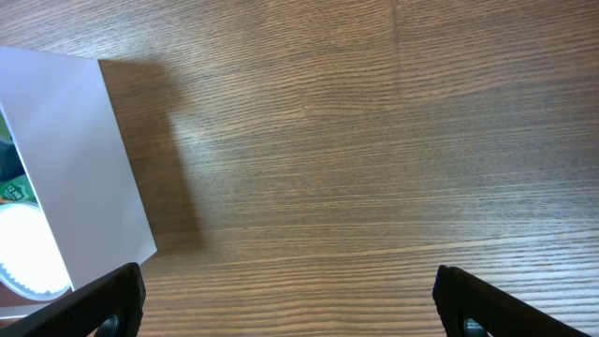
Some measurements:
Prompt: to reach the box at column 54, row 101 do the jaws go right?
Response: no

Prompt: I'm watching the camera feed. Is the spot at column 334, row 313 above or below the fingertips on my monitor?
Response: The spot at column 334, row 313 appears below the fingertips in the frame.

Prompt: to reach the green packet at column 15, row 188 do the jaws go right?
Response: no

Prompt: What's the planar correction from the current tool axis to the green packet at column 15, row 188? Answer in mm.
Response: You'd move 203 millimetres left and 32 millimetres down.

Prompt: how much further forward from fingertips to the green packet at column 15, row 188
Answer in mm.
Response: 117 millimetres more.

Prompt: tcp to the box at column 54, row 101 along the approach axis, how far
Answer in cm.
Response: 14.7 centimetres ahead.

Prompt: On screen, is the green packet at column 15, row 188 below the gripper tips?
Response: No.

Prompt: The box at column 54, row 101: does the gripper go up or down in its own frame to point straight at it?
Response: Move up.

